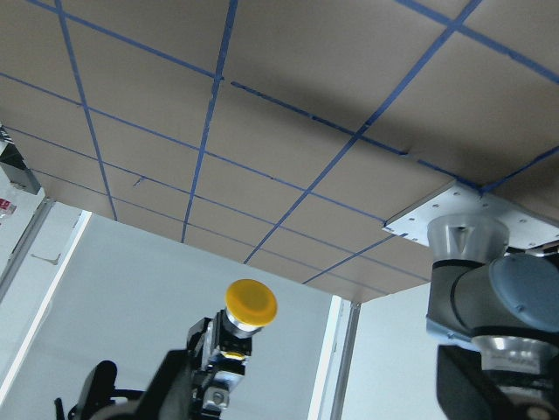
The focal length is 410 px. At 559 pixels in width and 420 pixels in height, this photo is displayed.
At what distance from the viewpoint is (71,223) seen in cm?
248.4

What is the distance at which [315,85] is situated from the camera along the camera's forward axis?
58.6 centimetres

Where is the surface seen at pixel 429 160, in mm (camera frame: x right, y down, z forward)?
(245, -82, 673)

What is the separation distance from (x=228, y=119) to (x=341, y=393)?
109.3cm

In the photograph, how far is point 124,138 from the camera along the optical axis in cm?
87.7

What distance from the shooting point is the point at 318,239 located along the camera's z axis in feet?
3.621

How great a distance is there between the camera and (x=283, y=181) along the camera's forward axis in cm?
86.6

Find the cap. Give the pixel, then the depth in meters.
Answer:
(251, 301), 0.327 meters

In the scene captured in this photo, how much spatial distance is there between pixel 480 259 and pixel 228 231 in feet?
2.382

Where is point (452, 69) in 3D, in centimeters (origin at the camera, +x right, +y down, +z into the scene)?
(21.1, -17.3, 50.0)

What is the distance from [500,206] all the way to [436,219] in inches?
4.83

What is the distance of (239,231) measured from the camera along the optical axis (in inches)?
47.73

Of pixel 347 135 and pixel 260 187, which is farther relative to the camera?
pixel 260 187

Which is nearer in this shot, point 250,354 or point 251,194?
point 250,354

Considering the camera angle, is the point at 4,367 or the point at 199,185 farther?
the point at 4,367

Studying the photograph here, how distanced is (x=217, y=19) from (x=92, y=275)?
2.265 meters

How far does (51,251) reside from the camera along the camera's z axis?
2403 mm

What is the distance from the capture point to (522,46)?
0.450m
